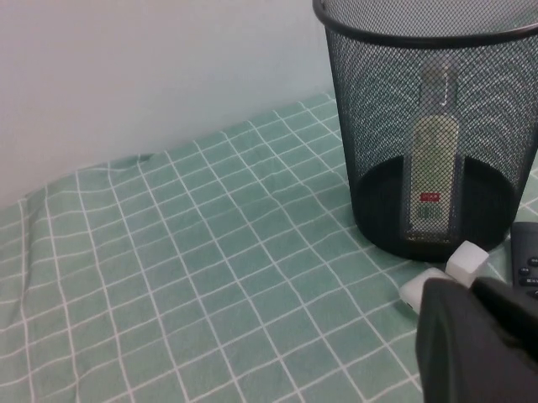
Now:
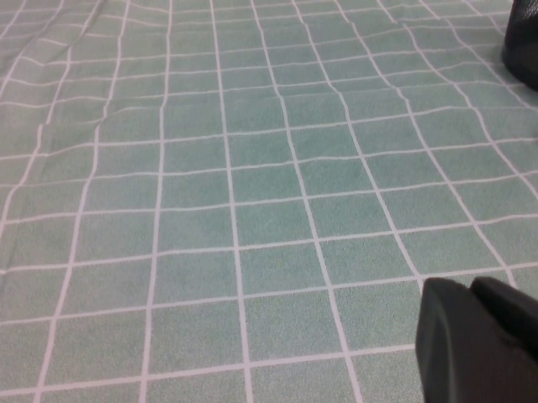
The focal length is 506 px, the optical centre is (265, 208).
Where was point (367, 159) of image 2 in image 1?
[284, 359]
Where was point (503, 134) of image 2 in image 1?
[368, 305]
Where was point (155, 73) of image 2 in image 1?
[100, 312]
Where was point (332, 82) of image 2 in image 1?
[240, 282]
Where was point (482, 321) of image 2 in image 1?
on the gripper
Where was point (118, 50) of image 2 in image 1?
[61, 295]
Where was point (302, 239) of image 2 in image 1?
out of view
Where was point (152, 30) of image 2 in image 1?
[82, 260]
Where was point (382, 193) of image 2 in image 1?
[301, 392]
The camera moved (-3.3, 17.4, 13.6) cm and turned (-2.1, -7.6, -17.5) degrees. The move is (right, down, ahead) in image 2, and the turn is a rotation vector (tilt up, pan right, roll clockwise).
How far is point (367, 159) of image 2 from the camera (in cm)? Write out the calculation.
Match in image 1: (284, 359)
Lens distortion: small
Without the rotation = (284, 359) rotated by (2.1, 7.6, 17.5) degrees = (307, 349)
Parallax in y = 349 − 159 = 190 px
Pixels from centre = 349 − 208 = 141 px
Depth = (focal length × move down − pixels from centre × move ahead) ÷ parallax = (506 × 17.4 − 141 × 13.6) ÷ 190 = (8804.4 − 1917.6) ÷ 190 = 6886.8 ÷ 190 = 36.2 cm
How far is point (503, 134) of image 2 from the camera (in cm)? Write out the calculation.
Match in image 1: (368, 305)
Lens distortion: small
Without the rotation = (368, 305) rotated by (2.1, 7.6, 17.5) degrees = (406, 326)
Parallax in y = 326 − 134 = 192 px
Pixels from centre = 326 − 208 = 118 px
Depth = (focal length × move down − pixels from centre × move ahead) ÷ parallax = (506 × 17.4 − 118 × 13.6) ÷ 192 = (8804.4 − 1604.8) ÷ 192 = 7199.6 ÷ 192 = 37.5 cm
